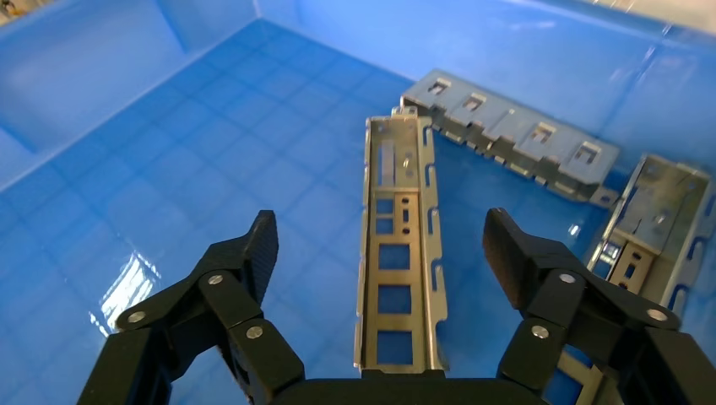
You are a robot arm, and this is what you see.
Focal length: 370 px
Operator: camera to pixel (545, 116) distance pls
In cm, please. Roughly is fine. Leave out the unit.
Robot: 20
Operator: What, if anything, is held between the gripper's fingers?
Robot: Nothing; the fingers are open.
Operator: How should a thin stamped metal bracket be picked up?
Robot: Gently by its sides, minding sharp edges.
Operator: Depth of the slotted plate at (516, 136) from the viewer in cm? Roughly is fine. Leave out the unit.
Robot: 19
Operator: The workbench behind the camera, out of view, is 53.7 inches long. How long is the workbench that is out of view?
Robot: The workbench is 53.7 inches long.
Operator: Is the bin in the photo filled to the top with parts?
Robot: No, much of the bin's floor is bare.
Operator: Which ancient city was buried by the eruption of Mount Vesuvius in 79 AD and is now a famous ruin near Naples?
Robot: The city was Pompeii.
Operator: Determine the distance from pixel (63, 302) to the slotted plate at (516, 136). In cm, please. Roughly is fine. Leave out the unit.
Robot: 24
